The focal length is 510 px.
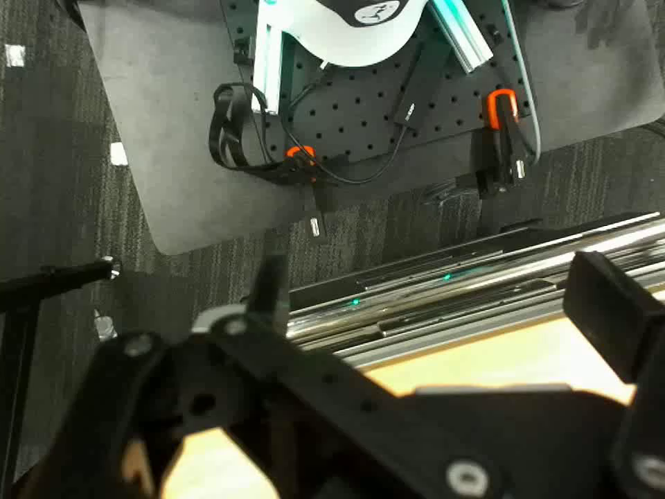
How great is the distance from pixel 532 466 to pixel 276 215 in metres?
0.473

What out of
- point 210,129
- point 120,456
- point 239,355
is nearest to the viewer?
point 120,456

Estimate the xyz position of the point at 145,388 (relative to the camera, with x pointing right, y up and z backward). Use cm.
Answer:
(-3.4, -2.6, -9.5)

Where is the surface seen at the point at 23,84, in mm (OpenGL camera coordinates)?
(-807, 432, -1361)

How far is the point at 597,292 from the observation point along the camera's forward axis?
141mm

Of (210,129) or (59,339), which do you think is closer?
(210,129)

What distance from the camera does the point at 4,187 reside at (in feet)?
4.524

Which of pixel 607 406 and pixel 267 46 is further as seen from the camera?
pixel 267 46

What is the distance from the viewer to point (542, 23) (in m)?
0.514

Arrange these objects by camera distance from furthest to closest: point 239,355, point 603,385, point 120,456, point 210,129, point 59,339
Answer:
point 59,339
point 210,129
point 603,385
point 239,355
point 120,456

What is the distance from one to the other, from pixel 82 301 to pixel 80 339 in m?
0.107

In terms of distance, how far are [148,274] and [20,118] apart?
1.719 feet

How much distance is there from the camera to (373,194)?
1.788ft

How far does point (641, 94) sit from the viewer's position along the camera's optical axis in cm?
52.4

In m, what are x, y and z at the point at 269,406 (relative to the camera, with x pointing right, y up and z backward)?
(-0.012, -0.029, -0.095)

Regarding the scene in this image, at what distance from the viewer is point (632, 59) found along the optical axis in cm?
51.9

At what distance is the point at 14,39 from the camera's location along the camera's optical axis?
135.4 centimetres

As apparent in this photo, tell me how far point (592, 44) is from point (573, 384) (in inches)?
13.56

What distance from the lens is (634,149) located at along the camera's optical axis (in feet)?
4.643

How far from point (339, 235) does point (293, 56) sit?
934 mm

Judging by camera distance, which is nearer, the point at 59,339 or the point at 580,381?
the point at 580,381

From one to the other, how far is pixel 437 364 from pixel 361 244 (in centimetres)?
95.6

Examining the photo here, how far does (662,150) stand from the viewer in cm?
141.5
